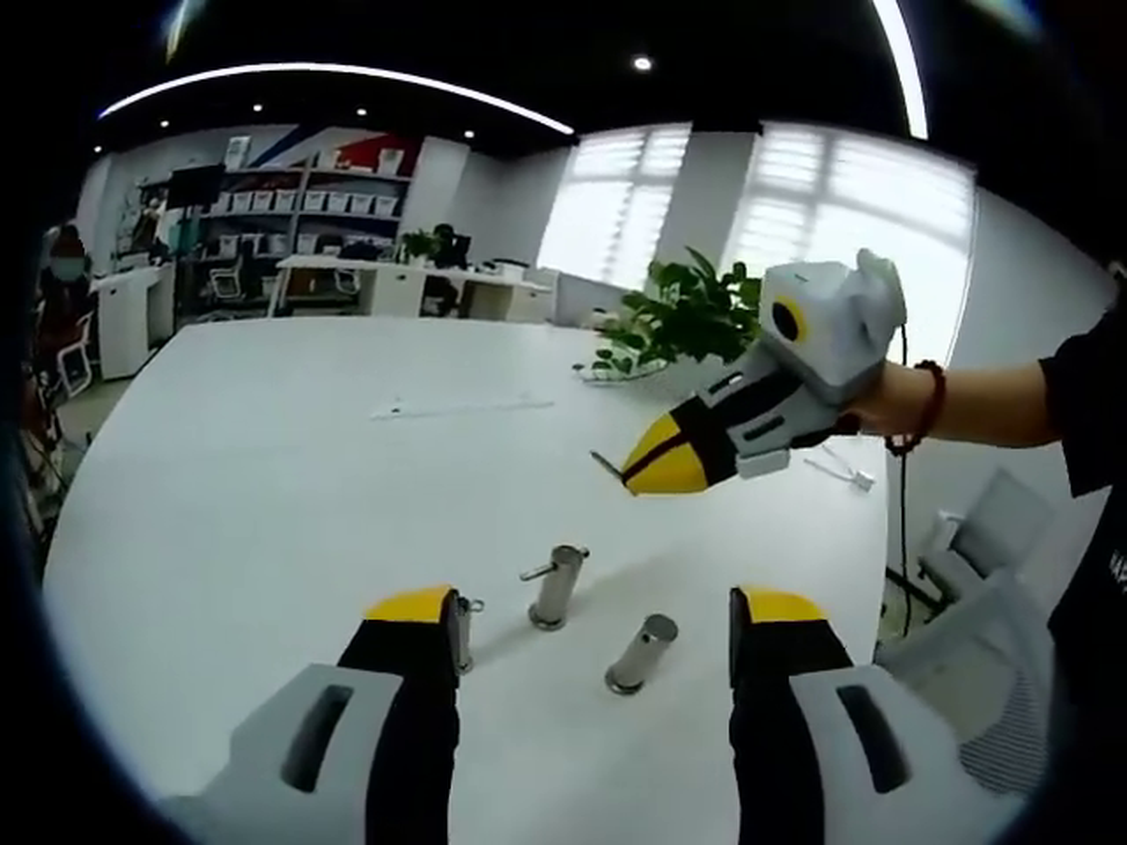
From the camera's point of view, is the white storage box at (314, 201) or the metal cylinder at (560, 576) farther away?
Probably the white storage box.
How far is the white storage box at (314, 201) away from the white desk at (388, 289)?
approx 271.6 centimetres
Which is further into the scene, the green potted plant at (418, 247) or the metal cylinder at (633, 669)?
The green potted plant is more distant.
